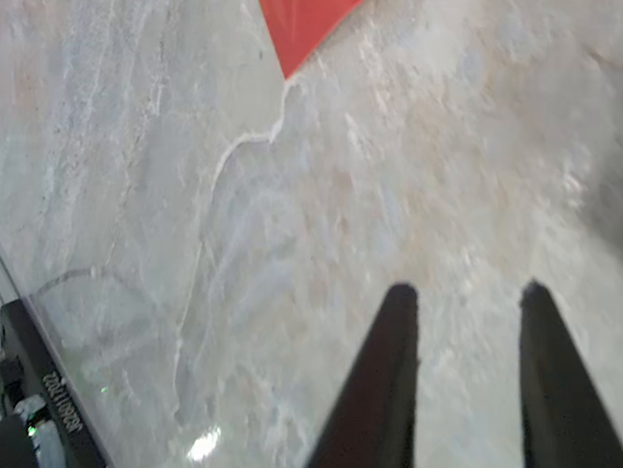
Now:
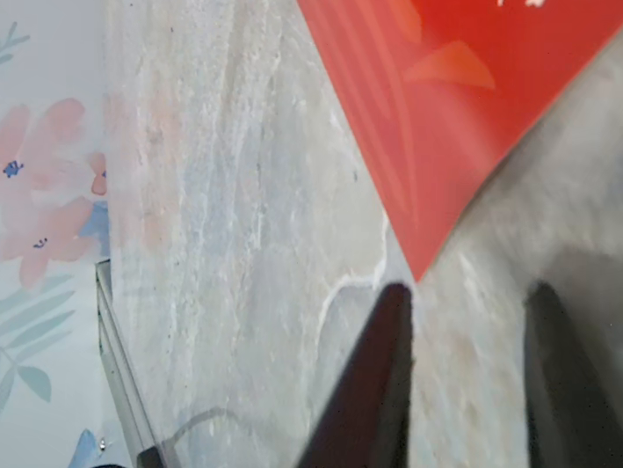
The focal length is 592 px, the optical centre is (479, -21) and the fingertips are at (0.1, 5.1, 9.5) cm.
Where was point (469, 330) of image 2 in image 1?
[349, 167]
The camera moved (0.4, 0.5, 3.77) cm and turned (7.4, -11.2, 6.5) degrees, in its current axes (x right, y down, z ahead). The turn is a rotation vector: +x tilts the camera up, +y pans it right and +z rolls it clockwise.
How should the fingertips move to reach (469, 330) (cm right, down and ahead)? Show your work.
Match in image 1: (349, 167)
Lens distortion: small, but non-square pixels can throw off triangulation
Depth ≈ 11.5 cm
Right of the camera ≈ -0.2 cm
Down from the camera ≈ 6.4 cm
Offset = (right, down, depth) - fingertips = (-0.2, 6.4, 11.5) - (0.1, 5.1, 9.5) = (-0.3, 1.3, 2.0) cm
Would closing now pinch that exact spot? no
